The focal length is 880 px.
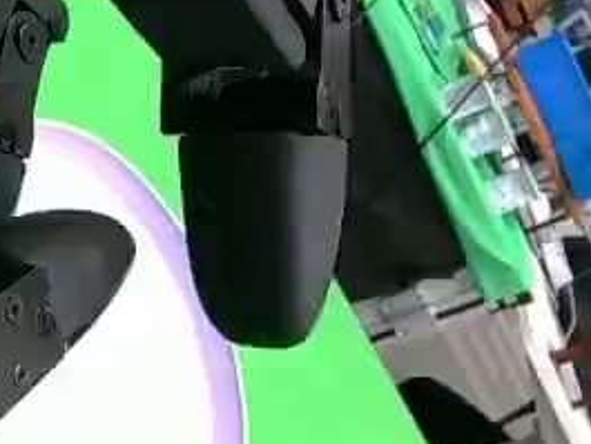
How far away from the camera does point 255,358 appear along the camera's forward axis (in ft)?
1.76

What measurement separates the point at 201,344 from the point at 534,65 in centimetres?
89.9

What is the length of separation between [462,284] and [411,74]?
30.6cm

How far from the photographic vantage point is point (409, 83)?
1130mm

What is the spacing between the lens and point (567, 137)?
119.3 centimetres

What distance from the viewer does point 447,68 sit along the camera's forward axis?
1263 mm

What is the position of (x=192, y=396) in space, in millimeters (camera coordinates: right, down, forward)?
(-51, 85, 434)

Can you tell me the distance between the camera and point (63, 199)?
1.286 ft

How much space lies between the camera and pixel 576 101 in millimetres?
1181

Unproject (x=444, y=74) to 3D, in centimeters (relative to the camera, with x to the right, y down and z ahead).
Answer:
(20.5, -20.6, 122.5)

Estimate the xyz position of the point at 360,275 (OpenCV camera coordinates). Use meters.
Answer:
(0.089, 0.074, 1.264)

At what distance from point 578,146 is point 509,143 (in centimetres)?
8.8

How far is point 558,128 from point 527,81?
0.08 metres

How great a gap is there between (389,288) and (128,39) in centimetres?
77.8

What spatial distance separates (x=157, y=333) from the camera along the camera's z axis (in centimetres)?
43.3

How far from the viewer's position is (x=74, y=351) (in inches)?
14.39

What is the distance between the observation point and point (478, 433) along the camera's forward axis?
2037 millimetres
